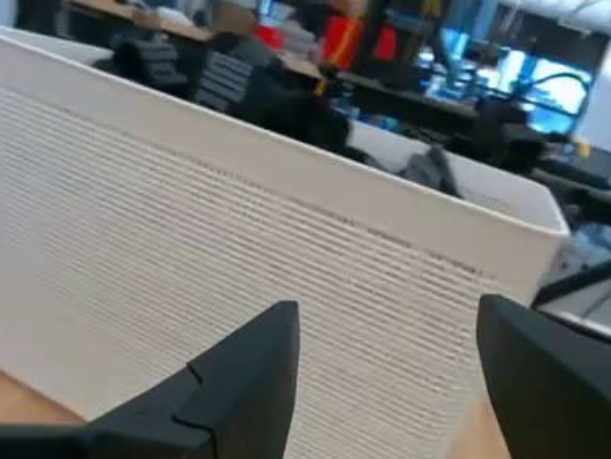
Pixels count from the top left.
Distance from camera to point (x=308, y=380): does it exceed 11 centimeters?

Yes

